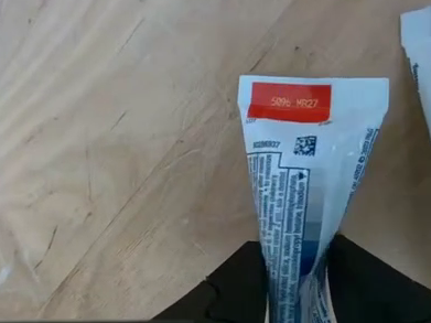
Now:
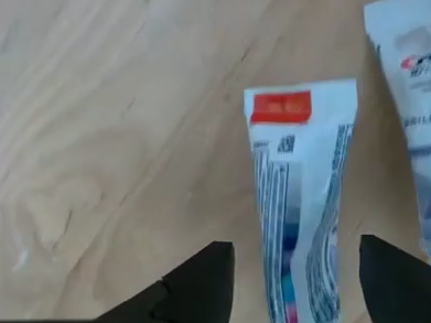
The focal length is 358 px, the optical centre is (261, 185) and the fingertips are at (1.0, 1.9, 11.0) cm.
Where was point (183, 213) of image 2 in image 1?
[177, 239]
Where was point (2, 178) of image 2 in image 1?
out of view
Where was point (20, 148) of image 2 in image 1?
[1, 156]
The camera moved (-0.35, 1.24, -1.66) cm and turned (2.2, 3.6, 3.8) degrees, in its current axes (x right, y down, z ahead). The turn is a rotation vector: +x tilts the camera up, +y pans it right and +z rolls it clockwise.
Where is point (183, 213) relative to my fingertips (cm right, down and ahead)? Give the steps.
In image 1: (177, 239)
Lens distortion: small
Corrected for the turn = (177, 239) rotated by (-2.2, -3.6, -3.8) degrees = (157, 261)
Shift in y = 261 - 213 = 48 px
Pixels from centre = 261 - 185 = 76 px
Depth = (focal length · move down - pixels from centre · move ahead) / shift = (358 · 1.24 - 76 · (-1.66)) / 48 = (443.92 - (-126.16)) / 48 = 570.08 / 48 = 11.9 cm
Right of the camera = (x - centre x) · depth / focal length = (183 - 261) · 11.9 / 358 = -2.6 cm
Down from the camera = (y - centre y) · depth / focal length = (213 - 185) · 11.9 / 358 = 0.9 cm
From the fingertips = (right, down, depth) - fingertips = (-2.6, 0.9, 11.9) - (1.0, 1.9, 11.0) = (-3.6, -1.0, 0.9) cm
If I closed now, would that point be between the fingertips? maybe
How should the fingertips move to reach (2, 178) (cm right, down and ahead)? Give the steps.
In image 1: out of view, so can't triangulate
Estimated depth ≈ 11.1 cm
Right of the camera = (x - centre x) · depth / focal length = (2 - 261) · 11.1 / 358 = -8.0 cm
Down from the camera = (y - centre y) · depth / focal length = (178 - 185) · 11.1 / 358 = -0.2 cm
From the fingertips = (right, down, depth) - fingertips = (-8.0, -0.2, 11.1) - (1.0, 1.9, 11.0) = (-9.0, -2.1, 0.1) cm
If I closed now, would that point be between the fingertips? no
